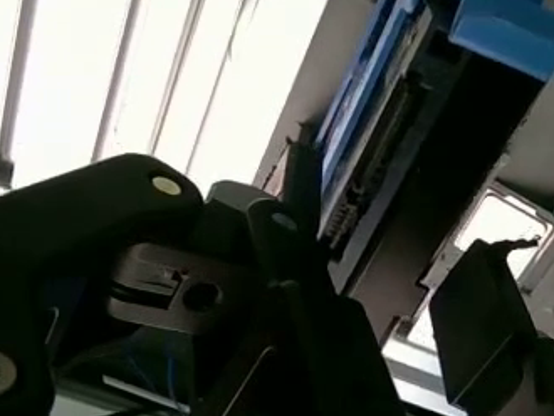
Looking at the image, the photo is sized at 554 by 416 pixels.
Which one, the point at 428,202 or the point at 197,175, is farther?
the point at 197,175

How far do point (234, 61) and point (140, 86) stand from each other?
1.63 inches

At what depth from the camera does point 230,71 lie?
0.276 m

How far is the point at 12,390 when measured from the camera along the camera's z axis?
65mm

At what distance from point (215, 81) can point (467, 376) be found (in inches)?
7.42

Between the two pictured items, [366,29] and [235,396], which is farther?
[366,29]

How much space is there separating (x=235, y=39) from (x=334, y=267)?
0.162 meters

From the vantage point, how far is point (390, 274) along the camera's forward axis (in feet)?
0.422

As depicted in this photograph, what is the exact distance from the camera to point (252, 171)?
0.294 metres

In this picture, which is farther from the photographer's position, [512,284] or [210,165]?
[210,165]

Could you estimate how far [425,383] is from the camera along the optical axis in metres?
0.335

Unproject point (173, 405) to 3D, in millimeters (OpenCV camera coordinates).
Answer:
(-184, 353, 1179)

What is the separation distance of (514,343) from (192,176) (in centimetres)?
20.5

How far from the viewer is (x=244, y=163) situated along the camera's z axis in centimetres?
29.3

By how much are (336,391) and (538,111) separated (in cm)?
21.3

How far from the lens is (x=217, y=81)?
0.279m

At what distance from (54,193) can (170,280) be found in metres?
0.021

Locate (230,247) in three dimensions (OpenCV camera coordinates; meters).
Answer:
(-0.007, 0.006, 0.108)

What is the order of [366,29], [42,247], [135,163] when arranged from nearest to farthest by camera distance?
[42,247] < [135,163] < [366,29]

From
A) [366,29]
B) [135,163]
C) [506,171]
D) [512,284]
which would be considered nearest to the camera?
[135,163]

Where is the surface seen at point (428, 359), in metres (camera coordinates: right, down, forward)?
(0.077, 0.077, 0.329)

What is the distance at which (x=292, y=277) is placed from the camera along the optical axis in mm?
99

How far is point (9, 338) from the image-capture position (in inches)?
2.78
